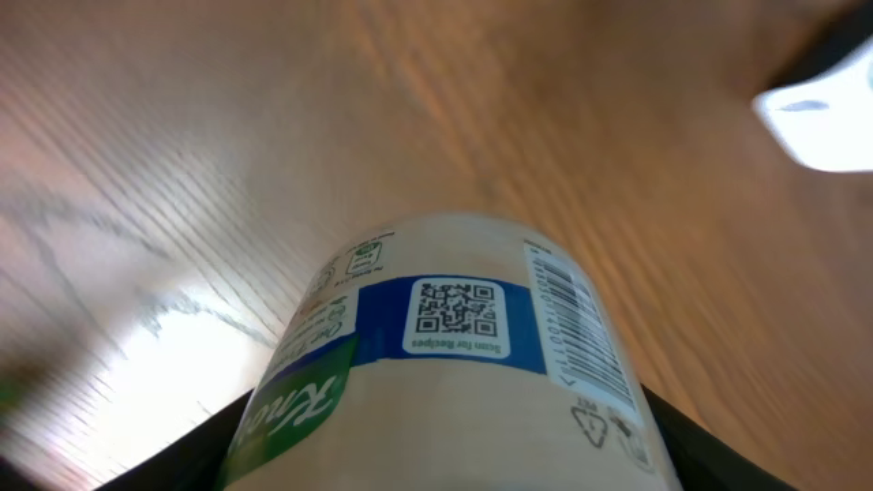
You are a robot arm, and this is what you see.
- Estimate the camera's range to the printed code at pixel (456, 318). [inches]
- roughly 2.6 in
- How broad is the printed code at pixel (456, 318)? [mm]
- roughly 15 mm
